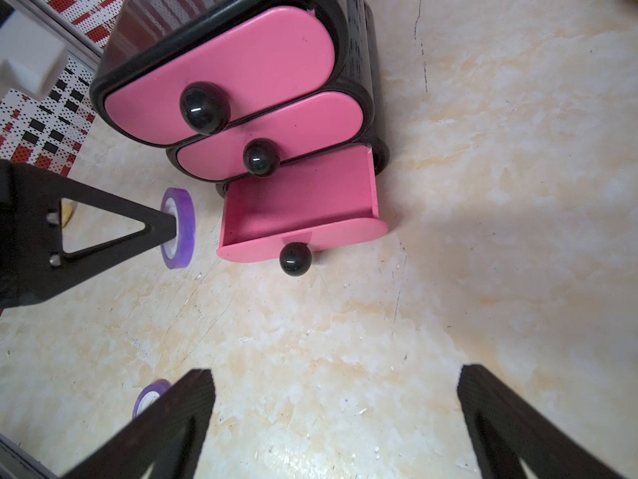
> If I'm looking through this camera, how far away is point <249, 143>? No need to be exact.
The estimated depth of point <249, 143> from the camera is 23 cm.
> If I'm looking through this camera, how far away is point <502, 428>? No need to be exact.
The estimated depth of point <502, 428> from the camera is 8 cm.
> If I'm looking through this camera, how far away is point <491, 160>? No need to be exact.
The estimated depth of point <491, 160> from the camera is 24 cm.
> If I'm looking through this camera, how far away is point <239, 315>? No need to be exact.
The estimated depth of point <239, 315> from the camera is 31 cm.
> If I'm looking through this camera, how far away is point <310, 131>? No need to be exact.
The estimated depth of point <310, 131> from the camera is 22 cm.
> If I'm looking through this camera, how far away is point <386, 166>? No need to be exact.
The estimated depth of point <386, 166> from the camera is 28 cm.
